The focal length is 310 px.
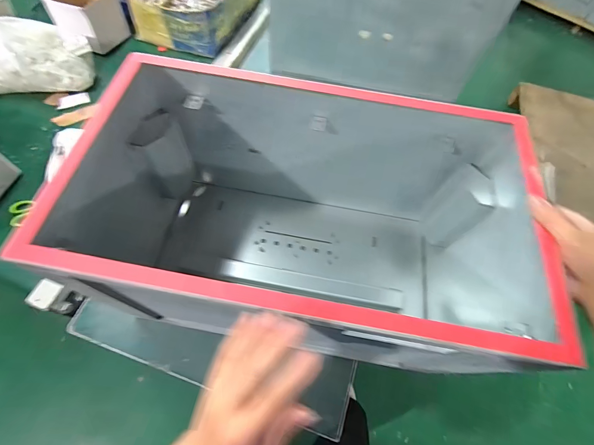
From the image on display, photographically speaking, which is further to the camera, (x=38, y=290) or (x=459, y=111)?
(x=38, y=290)

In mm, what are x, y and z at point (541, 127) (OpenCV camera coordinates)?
(1305, -511, 1655)

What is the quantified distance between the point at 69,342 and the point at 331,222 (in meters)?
1.191

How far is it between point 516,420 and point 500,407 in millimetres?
59

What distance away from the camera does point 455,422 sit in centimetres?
116.6

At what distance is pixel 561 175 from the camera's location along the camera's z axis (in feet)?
4.883

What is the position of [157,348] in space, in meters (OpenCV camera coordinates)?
(-0.248, 0.224, 0.543)

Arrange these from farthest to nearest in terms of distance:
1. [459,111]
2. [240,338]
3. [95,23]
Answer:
[95,23] > [459,111] > [240,338]

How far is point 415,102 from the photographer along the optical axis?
451mm

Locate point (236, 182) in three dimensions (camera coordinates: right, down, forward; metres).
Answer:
(-0.138, -0.092, 0.692)

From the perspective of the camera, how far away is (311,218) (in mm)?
664

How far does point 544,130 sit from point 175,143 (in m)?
1.929

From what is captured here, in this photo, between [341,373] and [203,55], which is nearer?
[341,373]

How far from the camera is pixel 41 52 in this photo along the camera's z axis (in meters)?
0.725

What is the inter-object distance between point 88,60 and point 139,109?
0.526 m

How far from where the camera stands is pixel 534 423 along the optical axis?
1.099m

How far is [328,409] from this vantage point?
0.502 metres

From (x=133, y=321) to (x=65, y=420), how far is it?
41.79 inches

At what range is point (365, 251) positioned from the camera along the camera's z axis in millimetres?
640

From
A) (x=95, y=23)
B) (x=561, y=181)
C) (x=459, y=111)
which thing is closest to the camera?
(x=459, y=111)

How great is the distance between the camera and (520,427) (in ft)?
3.680

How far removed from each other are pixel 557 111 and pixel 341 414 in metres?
1.885

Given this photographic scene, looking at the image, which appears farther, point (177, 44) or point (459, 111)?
point (177, 44)
